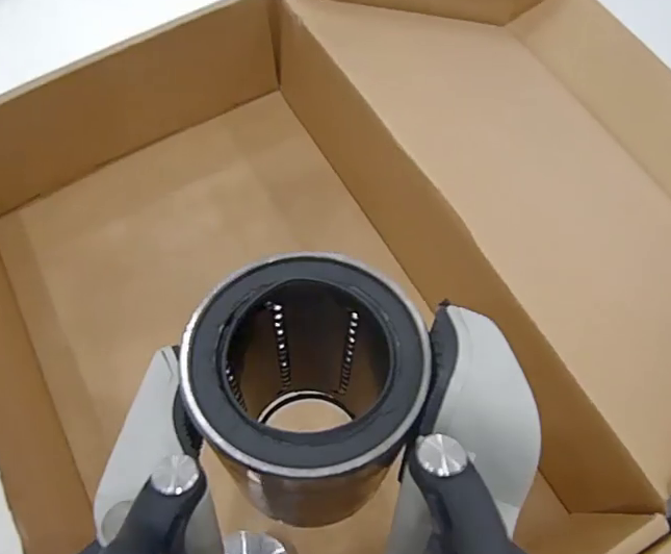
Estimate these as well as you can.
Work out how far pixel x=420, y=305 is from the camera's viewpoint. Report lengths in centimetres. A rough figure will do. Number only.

27

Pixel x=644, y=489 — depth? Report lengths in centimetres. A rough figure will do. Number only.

17

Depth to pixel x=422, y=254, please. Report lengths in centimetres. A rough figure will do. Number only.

25

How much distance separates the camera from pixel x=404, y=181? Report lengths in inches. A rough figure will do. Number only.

10

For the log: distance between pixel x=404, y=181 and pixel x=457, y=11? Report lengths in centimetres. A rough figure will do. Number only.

18

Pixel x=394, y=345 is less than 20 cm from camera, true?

yes

